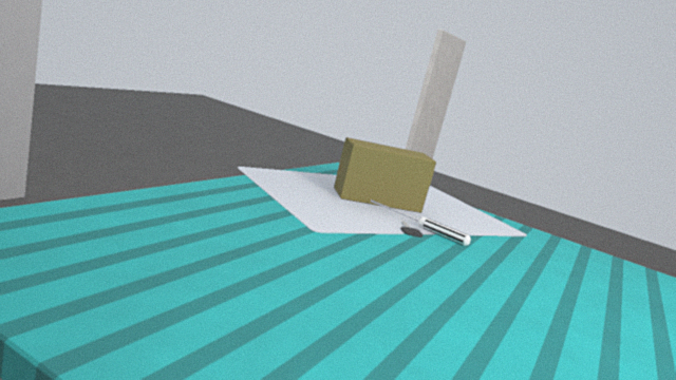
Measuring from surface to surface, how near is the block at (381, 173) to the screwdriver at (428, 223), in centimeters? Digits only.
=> 0.6
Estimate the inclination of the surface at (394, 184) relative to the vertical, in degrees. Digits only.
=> 0
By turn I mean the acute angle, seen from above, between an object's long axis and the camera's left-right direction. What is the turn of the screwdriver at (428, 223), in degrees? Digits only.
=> 36
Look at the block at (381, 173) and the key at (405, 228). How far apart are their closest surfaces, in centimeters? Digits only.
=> 6.5
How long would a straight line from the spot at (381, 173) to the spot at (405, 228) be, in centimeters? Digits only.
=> 11.2
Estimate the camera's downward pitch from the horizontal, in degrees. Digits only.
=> 14
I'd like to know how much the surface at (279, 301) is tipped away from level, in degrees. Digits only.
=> 0
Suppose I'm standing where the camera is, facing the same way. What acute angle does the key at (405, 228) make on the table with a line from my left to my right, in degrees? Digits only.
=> 80
